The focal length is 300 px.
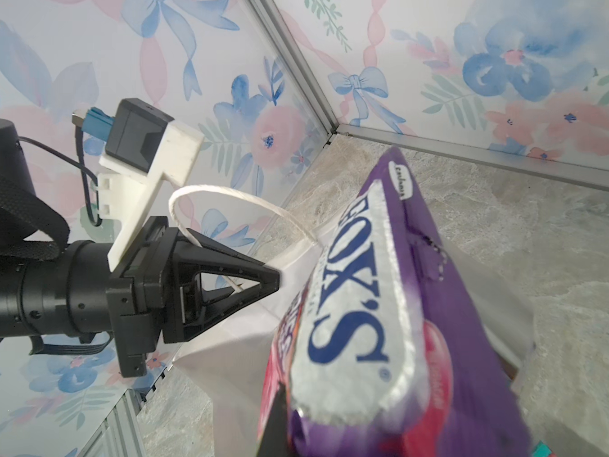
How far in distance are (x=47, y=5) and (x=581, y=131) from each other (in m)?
0.69

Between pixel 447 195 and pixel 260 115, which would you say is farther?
pixel 260 115

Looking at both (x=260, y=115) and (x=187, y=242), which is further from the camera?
(x=260, y=115)

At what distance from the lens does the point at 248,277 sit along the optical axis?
218mm

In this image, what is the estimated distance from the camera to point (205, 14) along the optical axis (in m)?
0.51

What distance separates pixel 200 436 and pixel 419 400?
0.56m

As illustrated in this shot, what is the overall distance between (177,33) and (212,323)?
0.48 meters

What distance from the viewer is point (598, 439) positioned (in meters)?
0.28

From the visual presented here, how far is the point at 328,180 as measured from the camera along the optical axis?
63.1 centimetres

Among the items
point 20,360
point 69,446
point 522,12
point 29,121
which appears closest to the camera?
point 522,12

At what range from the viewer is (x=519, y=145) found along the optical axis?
45.5cm

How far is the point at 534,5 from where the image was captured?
0.32m

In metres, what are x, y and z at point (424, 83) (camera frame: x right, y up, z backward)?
(0.185, 0.211, -0.482)

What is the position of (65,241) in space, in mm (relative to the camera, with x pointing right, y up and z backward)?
(-149, -8, -184)

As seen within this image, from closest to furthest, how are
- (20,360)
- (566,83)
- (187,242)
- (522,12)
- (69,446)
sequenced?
(187,242) < (522,12) < (566,83) < (20,360) < (69,446)

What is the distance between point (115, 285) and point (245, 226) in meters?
0.54

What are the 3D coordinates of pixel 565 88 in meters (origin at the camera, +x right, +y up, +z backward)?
(0.297, 0.149, -0.358)

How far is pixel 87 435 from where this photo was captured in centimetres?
61.9

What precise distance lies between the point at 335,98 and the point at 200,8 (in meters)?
0.30

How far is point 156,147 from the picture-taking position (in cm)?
17.0

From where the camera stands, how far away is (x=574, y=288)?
34.5 cm

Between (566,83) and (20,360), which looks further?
(20,360)

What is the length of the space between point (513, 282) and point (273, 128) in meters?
0.51
